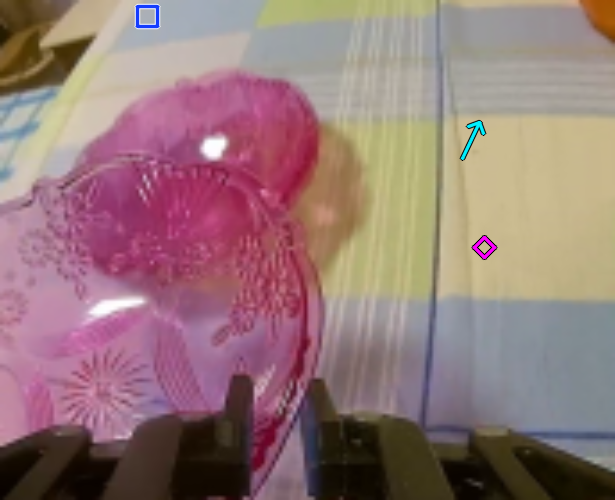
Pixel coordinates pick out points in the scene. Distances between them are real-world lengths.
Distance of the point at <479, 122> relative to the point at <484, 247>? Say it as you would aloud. Eleven centimetres.
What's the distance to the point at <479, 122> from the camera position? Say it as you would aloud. Thirty-eight centimetres.
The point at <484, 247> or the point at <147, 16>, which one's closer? The point at <484, 247>.
